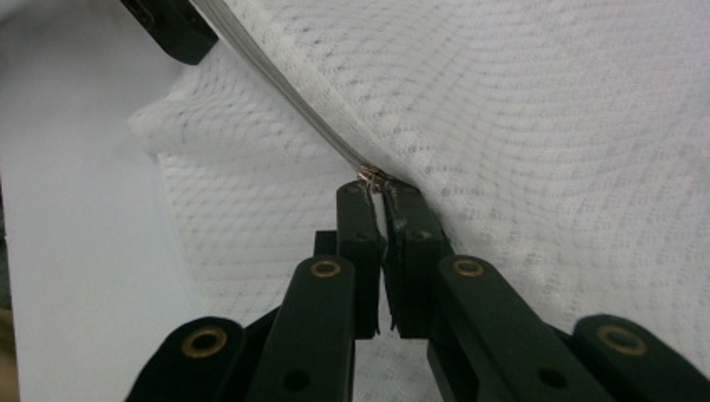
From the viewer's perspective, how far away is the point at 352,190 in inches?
3.81

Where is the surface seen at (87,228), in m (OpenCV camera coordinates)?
(-0.126, 0.013, 0.171)

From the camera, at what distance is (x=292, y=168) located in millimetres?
144

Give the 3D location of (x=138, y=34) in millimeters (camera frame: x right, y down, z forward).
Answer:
(-125, -97, 210)

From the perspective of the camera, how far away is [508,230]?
0.107m

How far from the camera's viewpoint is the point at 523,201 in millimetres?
119

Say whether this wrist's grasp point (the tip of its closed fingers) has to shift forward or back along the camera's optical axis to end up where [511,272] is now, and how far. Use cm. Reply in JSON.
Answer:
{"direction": "back", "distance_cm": 1.9}

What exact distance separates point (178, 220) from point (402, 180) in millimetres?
108

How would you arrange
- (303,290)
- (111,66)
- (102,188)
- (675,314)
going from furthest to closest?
(111,66) → (102,188) → (675,314) → (303,290)

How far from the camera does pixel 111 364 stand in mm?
144

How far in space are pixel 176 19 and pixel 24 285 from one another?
0.144 metres

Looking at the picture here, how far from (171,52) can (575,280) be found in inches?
6.76

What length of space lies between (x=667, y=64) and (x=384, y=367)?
0.135 meters

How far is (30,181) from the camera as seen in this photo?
19.3cm

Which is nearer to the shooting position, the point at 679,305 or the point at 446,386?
the point at 446,386

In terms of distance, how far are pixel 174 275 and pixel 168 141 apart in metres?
0.061

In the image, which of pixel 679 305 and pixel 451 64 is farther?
pixel 451 64

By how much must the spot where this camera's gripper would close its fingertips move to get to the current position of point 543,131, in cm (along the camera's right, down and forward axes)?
(5.7, -3.1, 1.5)

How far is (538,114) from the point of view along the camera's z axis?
12.9 centimetres

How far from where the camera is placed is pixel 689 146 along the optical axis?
11.2 cm

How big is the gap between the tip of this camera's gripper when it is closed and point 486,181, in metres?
0.037

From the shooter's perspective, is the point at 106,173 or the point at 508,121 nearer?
the point at 508,121

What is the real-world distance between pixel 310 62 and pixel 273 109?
0.056 meters

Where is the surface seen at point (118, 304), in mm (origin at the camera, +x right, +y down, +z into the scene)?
(-100, 44, 153)

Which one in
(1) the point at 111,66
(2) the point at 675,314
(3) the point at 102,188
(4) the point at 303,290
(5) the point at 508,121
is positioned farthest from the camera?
(1) the point at 111,66

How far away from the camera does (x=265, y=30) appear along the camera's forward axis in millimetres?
98

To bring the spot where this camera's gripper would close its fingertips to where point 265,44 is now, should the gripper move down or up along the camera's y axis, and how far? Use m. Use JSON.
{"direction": "up", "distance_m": 0.049}
